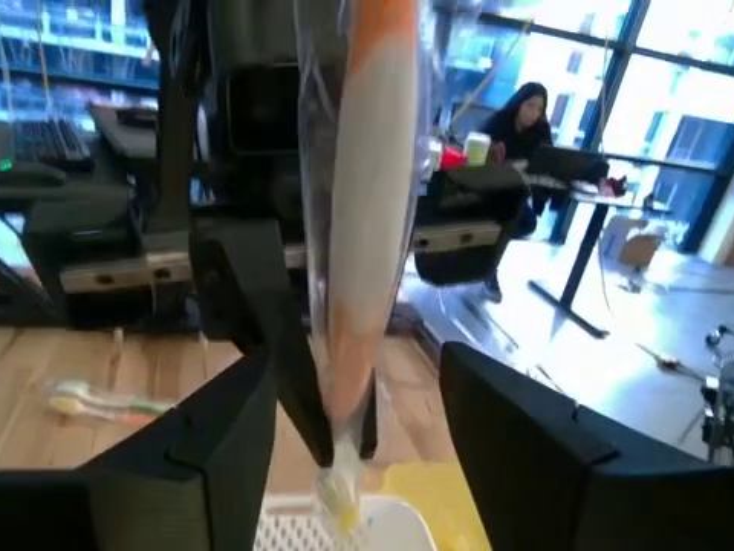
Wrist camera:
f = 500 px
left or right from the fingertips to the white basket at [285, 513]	left
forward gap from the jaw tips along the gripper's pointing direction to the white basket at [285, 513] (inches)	6.2
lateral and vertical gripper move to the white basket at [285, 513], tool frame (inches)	left 1.4; down 8.3
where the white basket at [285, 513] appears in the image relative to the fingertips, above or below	below
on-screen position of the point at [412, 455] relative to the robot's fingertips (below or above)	below
